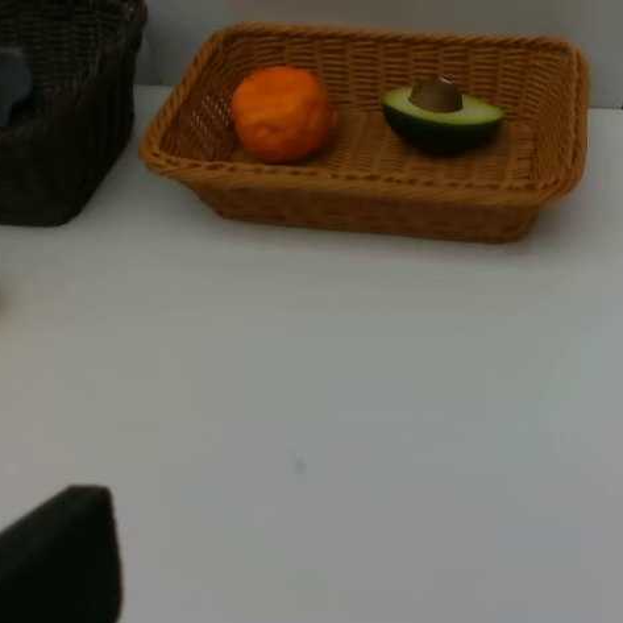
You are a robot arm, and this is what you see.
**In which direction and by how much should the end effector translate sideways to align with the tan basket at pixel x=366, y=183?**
3.1 cm left

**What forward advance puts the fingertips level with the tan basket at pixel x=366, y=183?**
39.3 cm

